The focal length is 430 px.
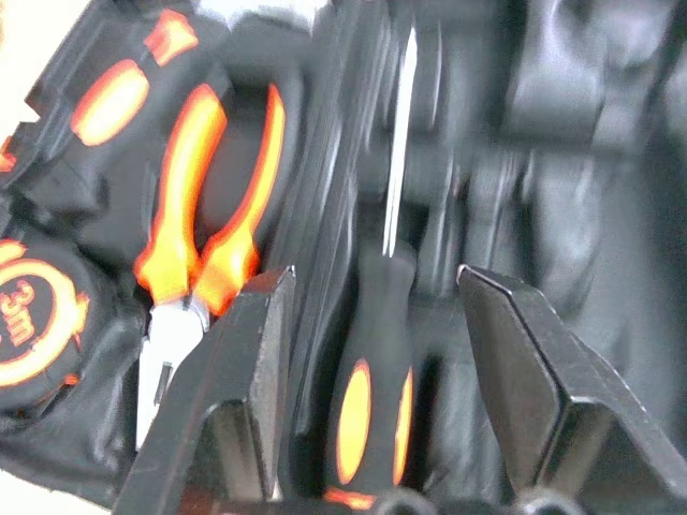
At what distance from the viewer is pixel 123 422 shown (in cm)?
12.2

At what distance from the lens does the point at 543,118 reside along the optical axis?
6.20 inches

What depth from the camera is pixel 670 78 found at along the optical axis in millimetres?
159

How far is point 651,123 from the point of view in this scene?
0.520 feet

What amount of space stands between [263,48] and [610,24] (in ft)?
0.458

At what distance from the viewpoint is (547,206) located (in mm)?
153

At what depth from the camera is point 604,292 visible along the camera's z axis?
14.5 cm

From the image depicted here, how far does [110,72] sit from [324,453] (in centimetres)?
17.0

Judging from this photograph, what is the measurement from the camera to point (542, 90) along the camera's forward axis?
0.156 meters

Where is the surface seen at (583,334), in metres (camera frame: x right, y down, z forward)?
(0.081, 0.025, 0.140)

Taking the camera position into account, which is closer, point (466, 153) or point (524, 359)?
point (524, 359)

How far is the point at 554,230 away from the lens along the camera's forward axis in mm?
151

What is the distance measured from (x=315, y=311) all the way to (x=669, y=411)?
115 mm

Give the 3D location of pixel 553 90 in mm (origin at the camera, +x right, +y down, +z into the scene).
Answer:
(79, -64, 156)

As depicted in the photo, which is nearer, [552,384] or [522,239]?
[552,384]

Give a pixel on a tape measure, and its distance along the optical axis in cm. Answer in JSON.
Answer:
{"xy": [32, 322], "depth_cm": 13.3}

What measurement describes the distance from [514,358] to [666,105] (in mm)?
147

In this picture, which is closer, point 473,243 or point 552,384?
point 552,384
